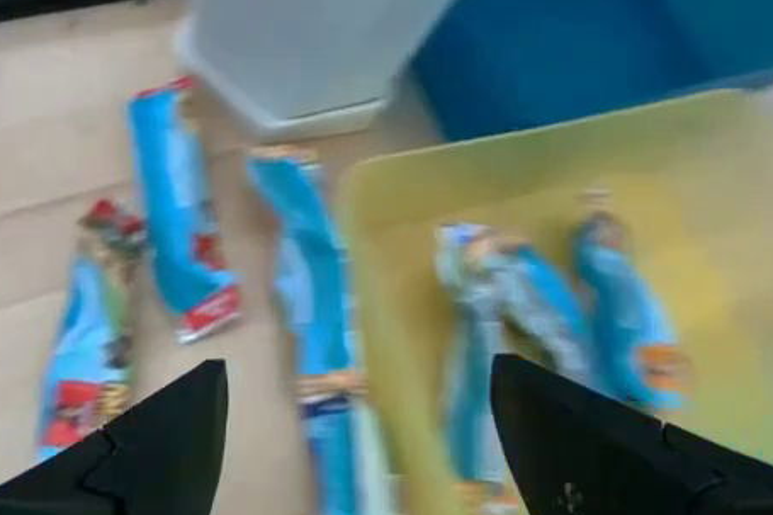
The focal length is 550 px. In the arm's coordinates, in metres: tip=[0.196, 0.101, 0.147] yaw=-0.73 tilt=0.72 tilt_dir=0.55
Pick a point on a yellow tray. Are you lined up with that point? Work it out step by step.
Yellow tray: at (736, 240)
Spot straight below the gripper: (246, 429)
Gap right in the picture ≈ 0.286 m
Gap up in the picture ≈ 0.110 m
Picture right, in the arm's axes = (cos(yaw), sin(yaw)) = (cos(-0.73), sin(-0.73)) = (0.745, -0.667)
Picture up, in the arm's axes = (-sin(yaw), cos(yaw)) = (0.667, 0.745)
Move = gap right × picture right + gap up × picture up = 0.286 × (0.745, -0.667) + 0.110 × (0.667, 0.745) = (0.286, -0.109) m
New position = tip + move = (0.196, 0.101) + (0.286, -0.109) = (0.482, -0.008) m
Distance to move = √(0.286² + (-0.109)²) = 0.306 m
Lined up (within 0.02 m)? 0.306 ≥ 0.02, so no
